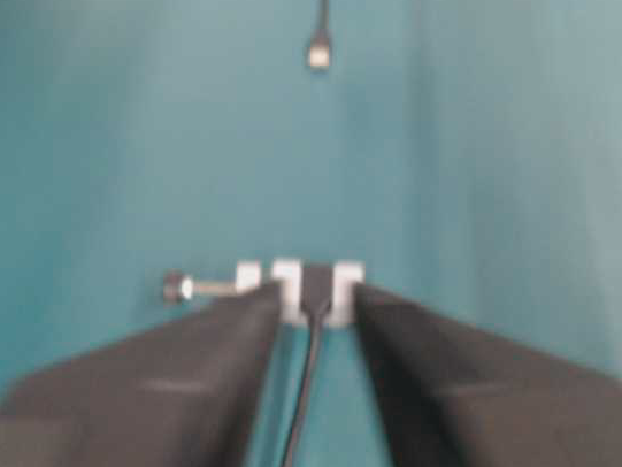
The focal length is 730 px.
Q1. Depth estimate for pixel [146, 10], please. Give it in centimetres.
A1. 52.0

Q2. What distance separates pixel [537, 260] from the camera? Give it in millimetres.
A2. 410

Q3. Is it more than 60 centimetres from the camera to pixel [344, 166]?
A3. no

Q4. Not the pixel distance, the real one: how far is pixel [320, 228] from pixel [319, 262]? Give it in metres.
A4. 0.023

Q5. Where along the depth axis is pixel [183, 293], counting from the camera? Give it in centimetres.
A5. 37.8

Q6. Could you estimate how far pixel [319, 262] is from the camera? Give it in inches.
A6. 15.9

